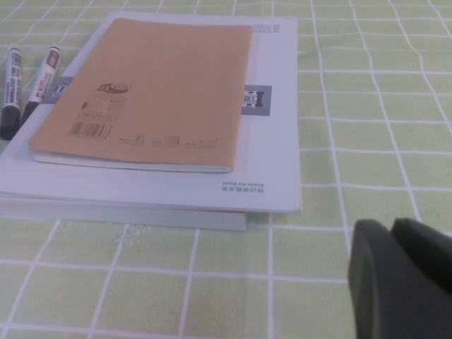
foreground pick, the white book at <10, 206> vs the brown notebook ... The white book
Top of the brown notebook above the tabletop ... 1.3 in
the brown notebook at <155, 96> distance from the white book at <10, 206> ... 5.3 in
